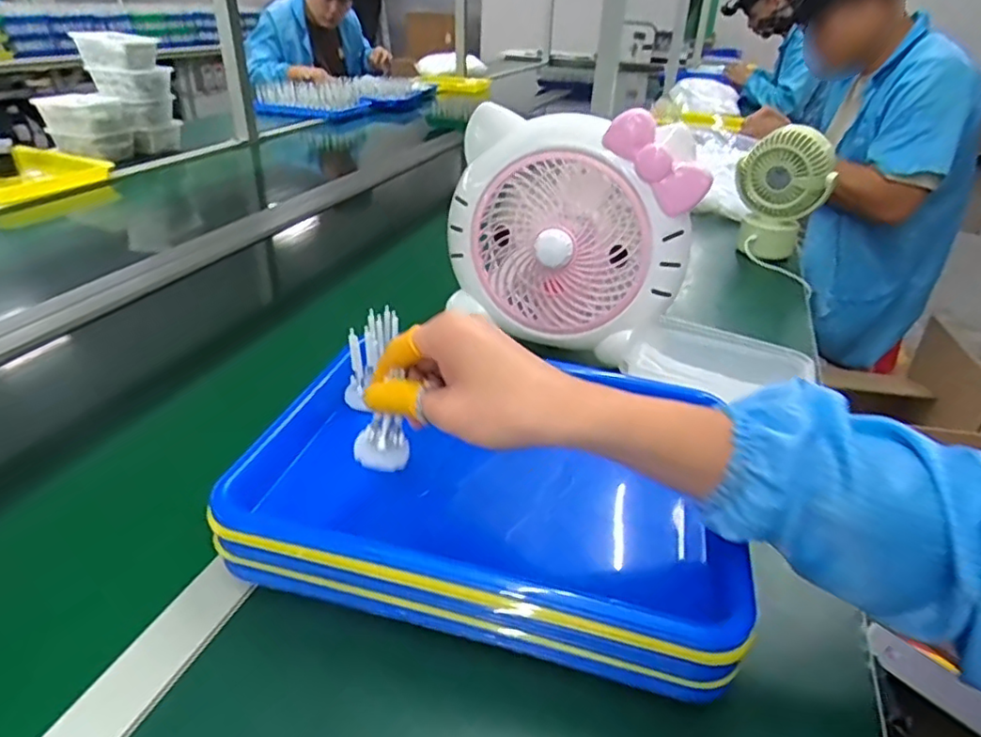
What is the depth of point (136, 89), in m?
1.264
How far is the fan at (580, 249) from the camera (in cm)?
64.7
